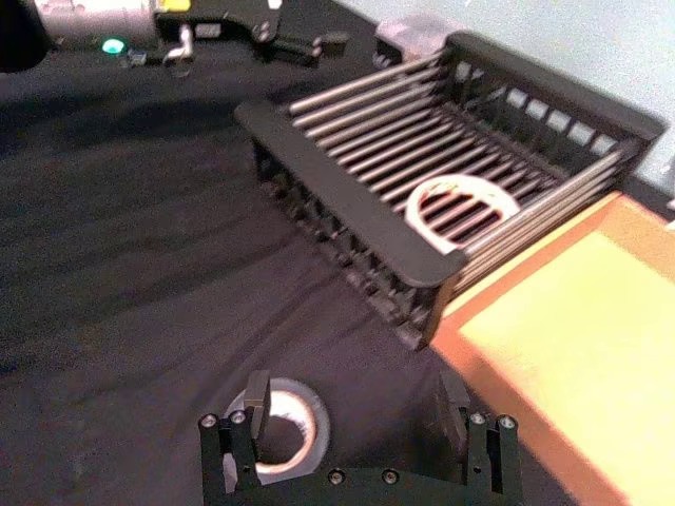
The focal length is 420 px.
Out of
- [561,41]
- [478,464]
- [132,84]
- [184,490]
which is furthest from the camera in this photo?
[132,84]

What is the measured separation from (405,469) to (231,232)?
0.742 ft

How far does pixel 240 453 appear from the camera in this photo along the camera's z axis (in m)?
0.145

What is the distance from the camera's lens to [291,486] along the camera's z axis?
115 mm

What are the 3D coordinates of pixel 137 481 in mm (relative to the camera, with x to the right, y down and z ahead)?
(-114, 125, 231)

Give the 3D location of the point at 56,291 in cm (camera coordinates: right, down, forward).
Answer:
(-21.6, 2.5, 31.4)

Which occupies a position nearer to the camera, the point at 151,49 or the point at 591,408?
the point at 591,408

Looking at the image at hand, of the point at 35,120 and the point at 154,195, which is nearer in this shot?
the point at 154,195

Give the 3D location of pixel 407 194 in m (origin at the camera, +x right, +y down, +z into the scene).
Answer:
(0.061, -0.059, 0.376)

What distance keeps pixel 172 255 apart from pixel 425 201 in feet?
0.717

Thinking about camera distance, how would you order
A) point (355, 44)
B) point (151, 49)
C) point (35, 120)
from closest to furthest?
point (151, 49) < point (35, 120) < point (355, 44)

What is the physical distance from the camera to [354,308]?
12.02 inches

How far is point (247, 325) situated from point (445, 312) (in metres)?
0.138

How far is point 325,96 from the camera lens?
35.5 cm

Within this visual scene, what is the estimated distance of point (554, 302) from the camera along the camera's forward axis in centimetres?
30.7

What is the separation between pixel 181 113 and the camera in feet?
1.559

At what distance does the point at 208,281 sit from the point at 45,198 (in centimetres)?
19.6

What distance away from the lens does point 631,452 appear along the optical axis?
9.49 inches

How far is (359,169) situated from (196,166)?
6.39 inches

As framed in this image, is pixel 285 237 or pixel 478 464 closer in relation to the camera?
pixel 478 464

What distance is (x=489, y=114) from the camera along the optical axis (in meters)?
0.422

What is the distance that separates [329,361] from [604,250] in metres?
0.247

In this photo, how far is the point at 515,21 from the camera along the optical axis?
46.3 centimetres
